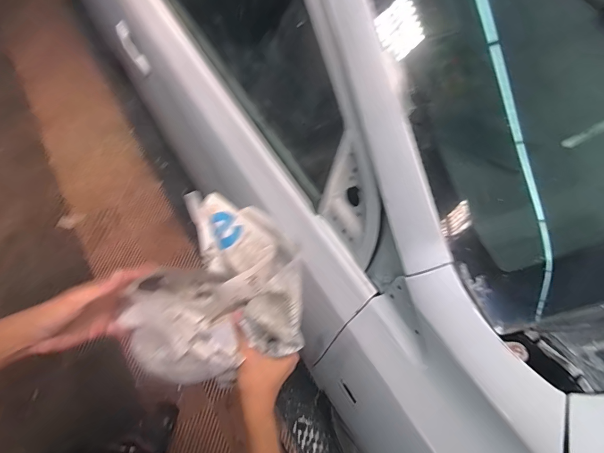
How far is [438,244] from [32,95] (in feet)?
7.080

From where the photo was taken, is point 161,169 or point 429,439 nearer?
point 429,439

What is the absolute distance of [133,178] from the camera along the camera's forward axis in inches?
67.65

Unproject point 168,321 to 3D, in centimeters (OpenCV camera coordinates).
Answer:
(-17.1, 12.2, 47.9)

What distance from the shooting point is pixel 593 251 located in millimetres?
558

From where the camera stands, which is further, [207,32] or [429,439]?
[207,32]

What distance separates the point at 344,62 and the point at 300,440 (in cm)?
117.5

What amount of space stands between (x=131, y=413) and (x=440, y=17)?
1159 millimetres

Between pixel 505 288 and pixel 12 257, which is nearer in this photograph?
pixel 505 288

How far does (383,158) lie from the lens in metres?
0.520

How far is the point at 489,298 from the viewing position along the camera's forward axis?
1.742ft

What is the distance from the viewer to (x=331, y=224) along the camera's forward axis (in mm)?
646

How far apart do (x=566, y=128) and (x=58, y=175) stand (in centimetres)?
184.3

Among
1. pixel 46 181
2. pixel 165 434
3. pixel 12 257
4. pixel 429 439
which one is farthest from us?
pixel 46 181

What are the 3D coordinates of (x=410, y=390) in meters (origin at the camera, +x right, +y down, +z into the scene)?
(0.285, 0.433, 0.984)

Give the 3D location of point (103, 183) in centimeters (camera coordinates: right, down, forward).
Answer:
(-89.7, -19.3, 168.9)

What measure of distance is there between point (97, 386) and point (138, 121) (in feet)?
4.288

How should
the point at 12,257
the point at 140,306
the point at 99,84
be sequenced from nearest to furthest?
the point at 140,306 → the point at 12,257 → the point at 99,84

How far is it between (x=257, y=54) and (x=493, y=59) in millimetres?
893

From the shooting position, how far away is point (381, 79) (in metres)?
0.504

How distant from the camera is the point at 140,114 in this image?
75.61 inches

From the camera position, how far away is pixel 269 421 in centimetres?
48.4

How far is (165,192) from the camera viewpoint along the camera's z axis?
5.430 ft
